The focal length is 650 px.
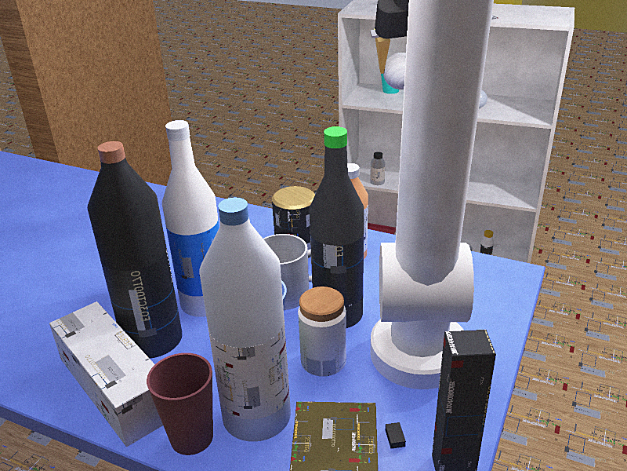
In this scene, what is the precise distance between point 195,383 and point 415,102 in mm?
424

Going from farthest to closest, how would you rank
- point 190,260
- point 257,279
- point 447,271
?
point 190,260
point 447,271
point 257,279

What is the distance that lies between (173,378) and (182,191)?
258 mm

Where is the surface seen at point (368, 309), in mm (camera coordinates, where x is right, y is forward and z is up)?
(85, 1006, -114)

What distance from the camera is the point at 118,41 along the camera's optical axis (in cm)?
222.2

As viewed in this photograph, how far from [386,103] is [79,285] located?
50.21 inches

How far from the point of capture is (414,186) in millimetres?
717

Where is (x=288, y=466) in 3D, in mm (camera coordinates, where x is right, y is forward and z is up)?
(-30, 770, -272)

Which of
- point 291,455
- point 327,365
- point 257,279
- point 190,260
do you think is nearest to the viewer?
point 257,279

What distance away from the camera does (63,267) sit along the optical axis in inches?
44.36

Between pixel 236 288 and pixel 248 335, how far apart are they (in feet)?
0.211

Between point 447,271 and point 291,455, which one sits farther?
point 447,271

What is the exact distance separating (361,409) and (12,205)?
35.06 inches

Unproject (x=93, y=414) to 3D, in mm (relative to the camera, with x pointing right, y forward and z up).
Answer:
(-286, 847, -232)

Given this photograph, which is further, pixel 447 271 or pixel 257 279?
pixel 447 271

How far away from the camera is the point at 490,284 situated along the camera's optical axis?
3.441 ft

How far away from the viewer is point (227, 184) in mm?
2868

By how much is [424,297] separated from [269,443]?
10.27 inches

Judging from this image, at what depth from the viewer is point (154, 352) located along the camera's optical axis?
0.926 meters

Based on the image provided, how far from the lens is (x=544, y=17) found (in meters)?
1.820

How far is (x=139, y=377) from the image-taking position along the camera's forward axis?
2.632 feet

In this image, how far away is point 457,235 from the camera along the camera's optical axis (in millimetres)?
763

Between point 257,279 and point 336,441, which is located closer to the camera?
point 257,279
